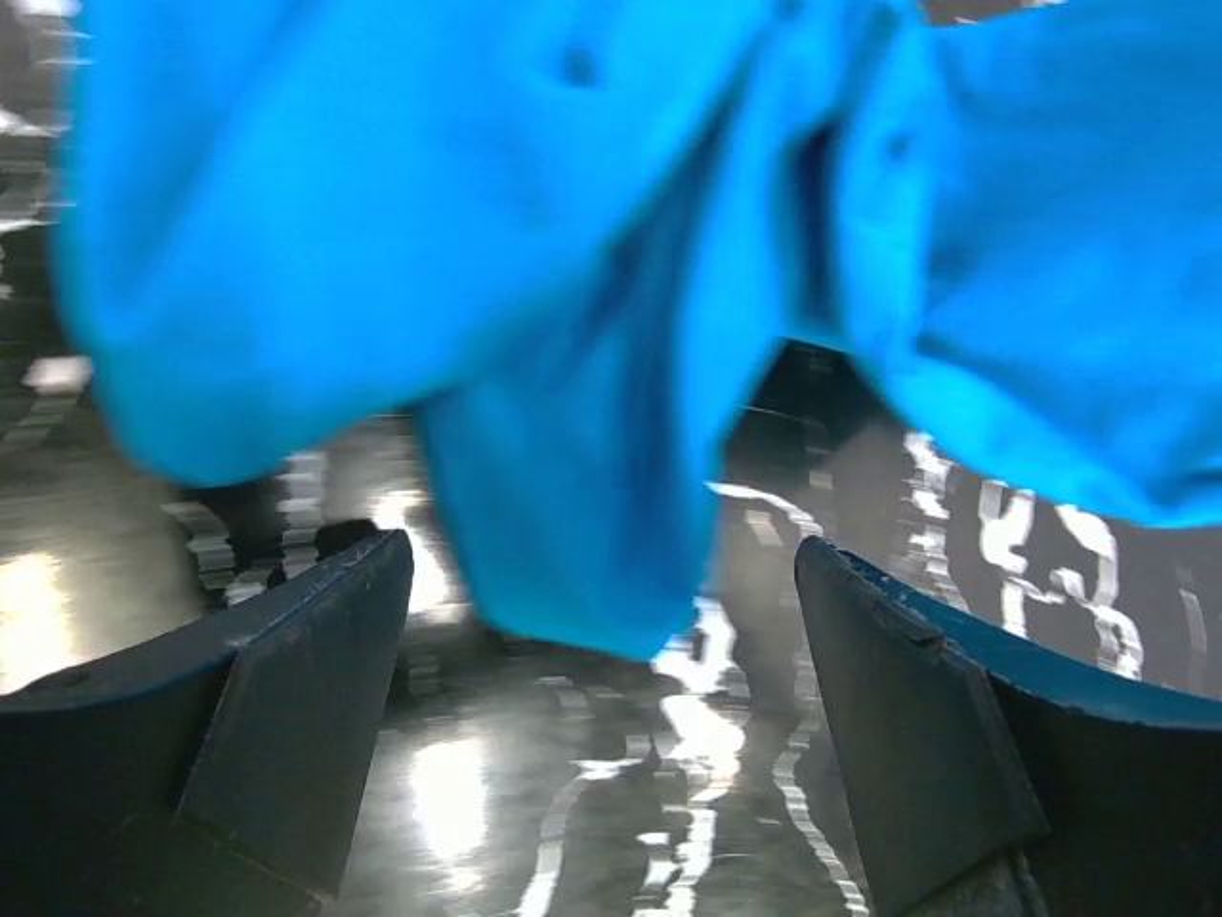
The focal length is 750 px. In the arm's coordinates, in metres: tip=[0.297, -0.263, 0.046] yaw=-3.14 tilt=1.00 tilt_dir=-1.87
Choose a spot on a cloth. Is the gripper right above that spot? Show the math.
Cloth: at (548, 224)
Going straight down, the gripper lands at: (574, 557)
Error right in the picture ≈ -0.019 m
Error up in the picture ≈ 0.060 m
Picture right, in the arm's axes = (cos(yaw), sin(yaw)) = (cos(-3.14), sin(-3.14)) = (-1.000, -0.002)
Picture up, in the arm's axes = (-sin(yaw), cos(yaw)) = (0.002, -1.000)
Move = error right · picture right + error up · picture up = -0.019 · (-1.000, -0.002) + 0.060 · (0.002, -1.000) = (0.019, -0.060) m
New position = tip + move = (0.297, -0.263) + (0.019, -0.060) = (0.316, -0.323) m
Length of the move = √(0.019² + (-0.060)²) = 0.063 m
Lined up (within 0.02 m)? 0.063 ≥ 0.02, so no
